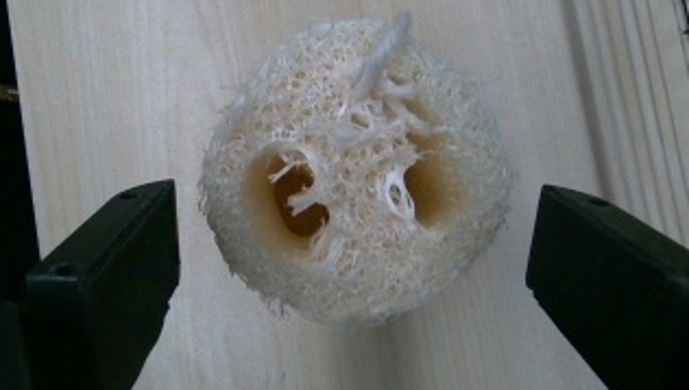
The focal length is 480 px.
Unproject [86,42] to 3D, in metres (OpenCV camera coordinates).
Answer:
(-0.101, -0.060, 0.175)

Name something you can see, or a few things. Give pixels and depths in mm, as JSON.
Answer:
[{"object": "pale loofah sponge", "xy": [354, 166], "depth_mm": 92}]

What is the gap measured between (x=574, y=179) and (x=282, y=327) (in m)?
0.116

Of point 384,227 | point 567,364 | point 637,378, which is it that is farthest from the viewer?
point 567,364

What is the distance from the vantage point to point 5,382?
0.159 ft

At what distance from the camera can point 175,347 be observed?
0.173 metres

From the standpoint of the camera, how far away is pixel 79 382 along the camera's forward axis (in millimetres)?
63

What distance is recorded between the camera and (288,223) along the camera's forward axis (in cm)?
9.9

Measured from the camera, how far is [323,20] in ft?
0.571

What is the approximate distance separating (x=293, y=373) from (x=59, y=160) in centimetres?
12.0

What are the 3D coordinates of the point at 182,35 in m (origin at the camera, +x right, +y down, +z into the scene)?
(-0.062, -0.061, 0.175)

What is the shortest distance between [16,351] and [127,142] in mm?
135

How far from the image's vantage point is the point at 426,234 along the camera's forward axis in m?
0.096

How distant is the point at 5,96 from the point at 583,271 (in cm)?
33.2

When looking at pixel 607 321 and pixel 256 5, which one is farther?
pixel 256 5

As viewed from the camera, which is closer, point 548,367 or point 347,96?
point 347,96

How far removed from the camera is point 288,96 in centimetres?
8.9

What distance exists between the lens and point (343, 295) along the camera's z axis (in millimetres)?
97
